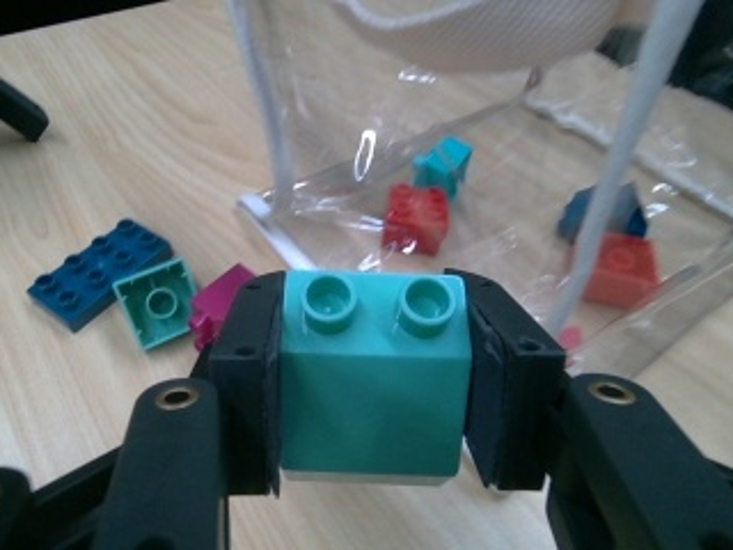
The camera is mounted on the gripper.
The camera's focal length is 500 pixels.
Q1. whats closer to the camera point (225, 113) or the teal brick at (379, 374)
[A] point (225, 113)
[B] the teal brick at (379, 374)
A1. [B] the teal brick at (379, 374)

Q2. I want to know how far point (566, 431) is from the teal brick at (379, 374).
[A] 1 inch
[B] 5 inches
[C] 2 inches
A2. [A] 1 inch

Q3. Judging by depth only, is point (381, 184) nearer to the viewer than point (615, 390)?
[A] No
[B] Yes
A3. [A] No

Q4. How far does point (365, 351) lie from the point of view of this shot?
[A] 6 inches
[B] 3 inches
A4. [B] 3 inches

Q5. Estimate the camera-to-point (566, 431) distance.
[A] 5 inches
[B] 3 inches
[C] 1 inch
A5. [B] 3 inches

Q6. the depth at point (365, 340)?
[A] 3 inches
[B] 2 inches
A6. [A] 3 inches

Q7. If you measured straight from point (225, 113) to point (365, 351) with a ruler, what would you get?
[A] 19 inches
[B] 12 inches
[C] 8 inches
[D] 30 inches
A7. [B] 12 inches

